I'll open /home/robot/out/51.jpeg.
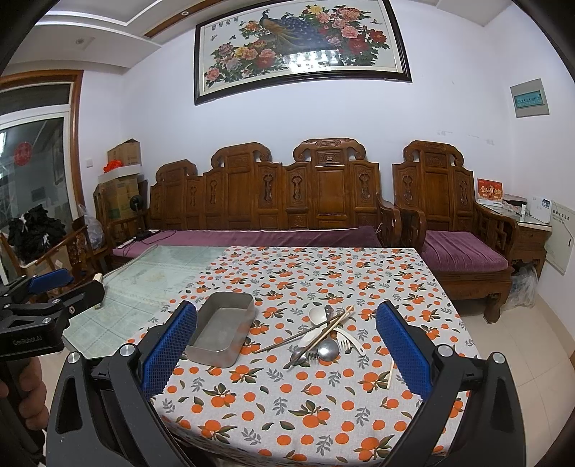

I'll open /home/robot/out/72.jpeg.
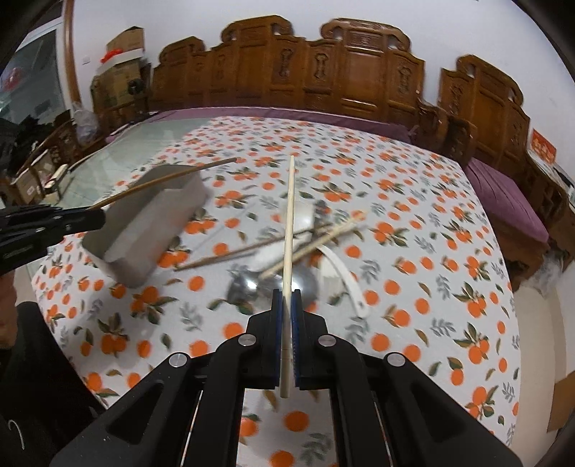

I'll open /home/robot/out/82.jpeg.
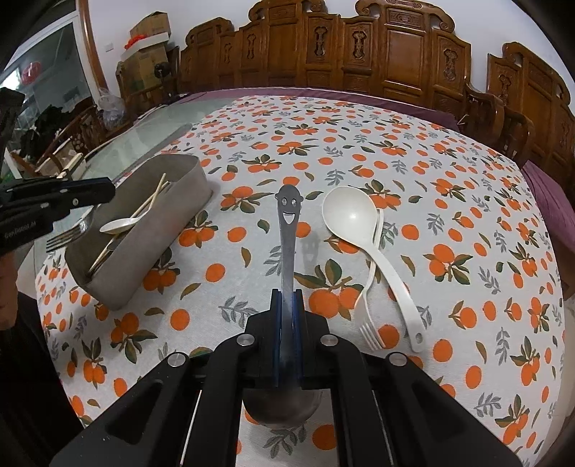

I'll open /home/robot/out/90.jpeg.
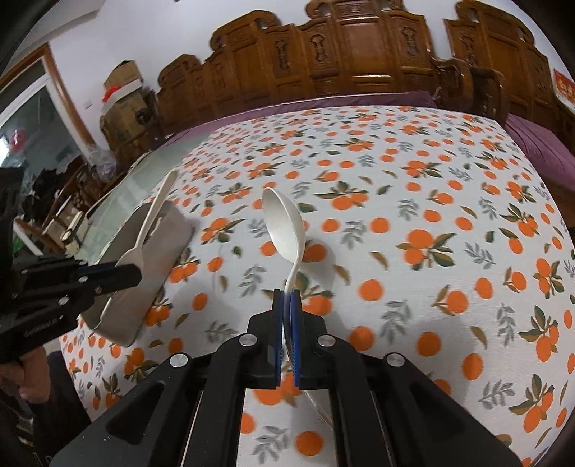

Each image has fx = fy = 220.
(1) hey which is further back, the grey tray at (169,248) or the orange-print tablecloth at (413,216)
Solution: The grey tray
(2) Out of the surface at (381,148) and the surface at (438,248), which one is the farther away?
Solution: The surface at (381,148)
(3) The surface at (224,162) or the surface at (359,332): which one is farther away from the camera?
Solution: The surface at (224,162)
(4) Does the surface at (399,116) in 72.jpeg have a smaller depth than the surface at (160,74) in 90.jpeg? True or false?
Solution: True
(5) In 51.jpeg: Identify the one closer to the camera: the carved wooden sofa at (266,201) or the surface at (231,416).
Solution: The surface at (231,416)
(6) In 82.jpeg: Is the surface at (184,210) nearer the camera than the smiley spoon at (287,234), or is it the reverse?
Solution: The smiley spoon at (287,234)
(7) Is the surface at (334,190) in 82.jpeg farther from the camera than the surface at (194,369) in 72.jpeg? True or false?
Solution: True
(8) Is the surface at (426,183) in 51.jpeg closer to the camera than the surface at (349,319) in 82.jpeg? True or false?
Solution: False
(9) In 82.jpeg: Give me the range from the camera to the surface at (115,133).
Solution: About 4.1 ft
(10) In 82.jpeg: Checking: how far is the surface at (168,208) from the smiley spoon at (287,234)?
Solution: About 0.5 ft
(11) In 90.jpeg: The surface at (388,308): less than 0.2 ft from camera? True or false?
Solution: False
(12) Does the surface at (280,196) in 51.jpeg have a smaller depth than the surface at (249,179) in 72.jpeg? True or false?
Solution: False
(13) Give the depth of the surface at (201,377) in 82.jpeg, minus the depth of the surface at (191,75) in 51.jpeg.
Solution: -4.7 ft
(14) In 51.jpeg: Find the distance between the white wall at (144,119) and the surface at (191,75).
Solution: About 2.4 ft
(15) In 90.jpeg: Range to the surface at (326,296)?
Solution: About 0.6 ft
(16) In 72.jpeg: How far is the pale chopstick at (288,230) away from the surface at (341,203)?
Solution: About 0.7 ft
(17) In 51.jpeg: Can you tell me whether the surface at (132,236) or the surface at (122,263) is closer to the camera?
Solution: The surface at (122,263)
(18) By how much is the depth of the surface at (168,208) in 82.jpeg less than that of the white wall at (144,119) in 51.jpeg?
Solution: 5.1 ft
